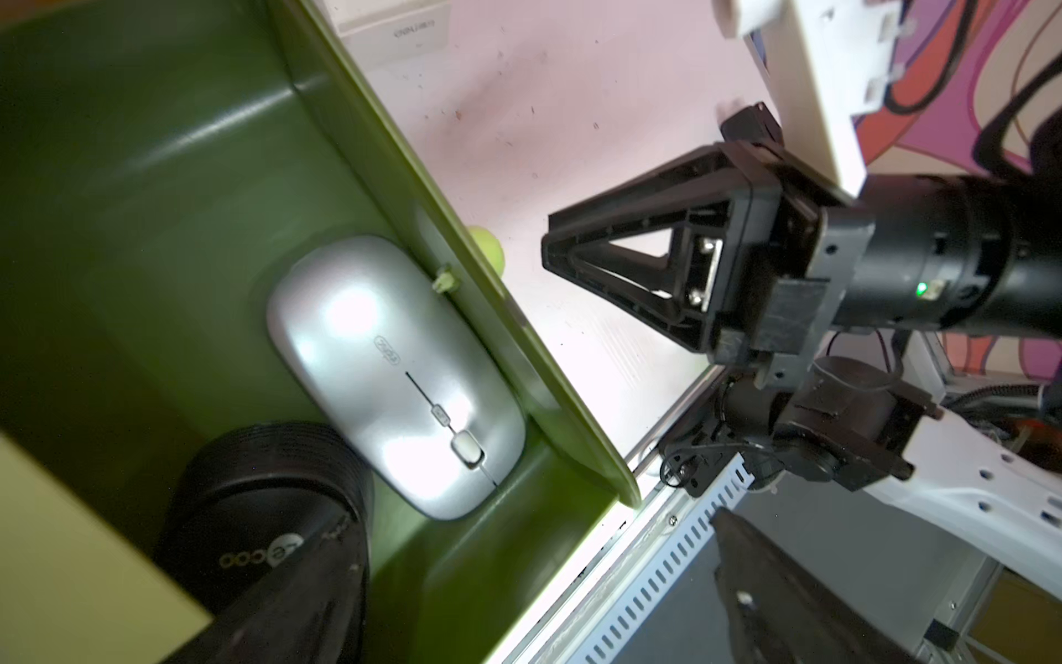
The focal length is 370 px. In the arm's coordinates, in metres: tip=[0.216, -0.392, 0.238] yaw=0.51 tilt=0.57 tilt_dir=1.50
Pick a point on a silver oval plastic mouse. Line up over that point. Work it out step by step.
Silver oval plastic mouse: pixel (385, 356)
Where the gripper would land: (472, 444)
Offset right in the image: about -0.038 m
Offset up in the image: about 0.039 m
Image right, in the arm's axes = (cos(yaw), sin(yaw)) = (cos(0.51), sin(0.51)) = (0.873, 0.488)
Image up, in the arm's axes = (-sin(yaw), cos(yaw)) = (-0.488, 0.873)
Move = offset right * image right + offset up * image up = -0.038 * (0.873, 0.488) + 0.039 * (-0.488, 0.873) = (-0.052, 0.016) m
Target = tip + move = (0.216, -0.392) + (-0.052, 0.016) = (0.164, -0.376) m
Length of the move = sqrt((-0.052)^2 + 0.016^2) = 0.054 m
Lined up before moving (within 0.02 m)? 0.054 >= 0.02, so no
